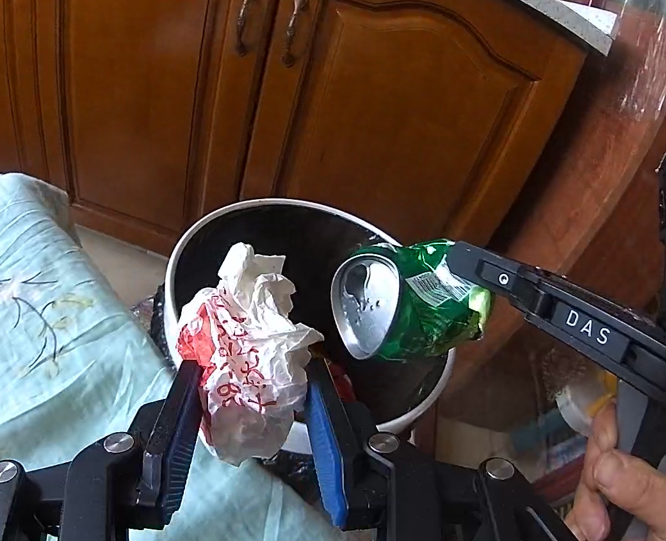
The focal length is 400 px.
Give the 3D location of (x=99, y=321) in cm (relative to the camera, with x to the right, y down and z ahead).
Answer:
(-14.3, 3.3, 21.2)

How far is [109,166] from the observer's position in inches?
26.61

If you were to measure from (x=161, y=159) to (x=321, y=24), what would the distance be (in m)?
0.38

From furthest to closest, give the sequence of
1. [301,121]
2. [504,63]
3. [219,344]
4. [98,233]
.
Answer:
[98,233]
[301,121]
[504,63]
[219,344]

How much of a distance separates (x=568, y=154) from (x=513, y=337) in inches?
12.88

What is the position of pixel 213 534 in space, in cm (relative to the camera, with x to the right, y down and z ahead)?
(-5.1, 13.0, 15.6)

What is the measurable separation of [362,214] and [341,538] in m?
0.56

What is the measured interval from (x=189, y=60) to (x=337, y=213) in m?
0.40

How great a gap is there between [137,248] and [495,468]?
0.92m

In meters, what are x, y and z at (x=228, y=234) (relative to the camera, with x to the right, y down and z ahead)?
(-0.079, -0.027, 0.292)

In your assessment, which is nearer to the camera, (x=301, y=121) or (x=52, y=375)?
(x=52, y=375)

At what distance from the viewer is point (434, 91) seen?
527 millimetres

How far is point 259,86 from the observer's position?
55.2cm

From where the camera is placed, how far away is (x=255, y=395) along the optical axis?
103 millimetres

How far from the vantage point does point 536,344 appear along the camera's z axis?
54.9cm

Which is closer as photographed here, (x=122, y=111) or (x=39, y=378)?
(x=39, y=378)

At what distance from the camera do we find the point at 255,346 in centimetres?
10.8

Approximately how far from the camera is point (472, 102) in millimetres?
528

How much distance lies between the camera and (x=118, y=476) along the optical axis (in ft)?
0.20

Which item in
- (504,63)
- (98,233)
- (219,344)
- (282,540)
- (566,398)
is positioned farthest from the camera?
(98,233)

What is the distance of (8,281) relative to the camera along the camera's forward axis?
0.20 m

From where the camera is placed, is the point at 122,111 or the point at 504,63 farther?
the point at 122,111

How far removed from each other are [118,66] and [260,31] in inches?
10.32
